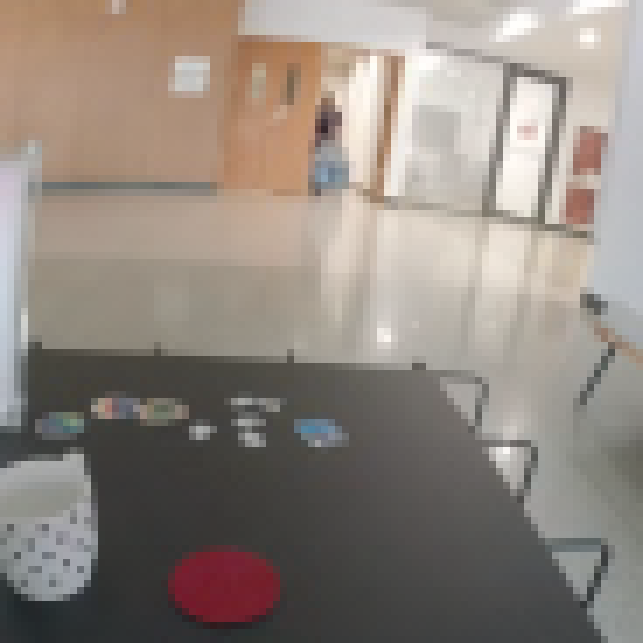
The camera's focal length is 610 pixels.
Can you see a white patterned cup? yes
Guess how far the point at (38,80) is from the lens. 6.51 m
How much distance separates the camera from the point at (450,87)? 7.16 m
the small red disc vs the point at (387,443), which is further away the point at (387,443)
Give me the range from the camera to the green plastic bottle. No green plastic bottle in view, so I can't say.
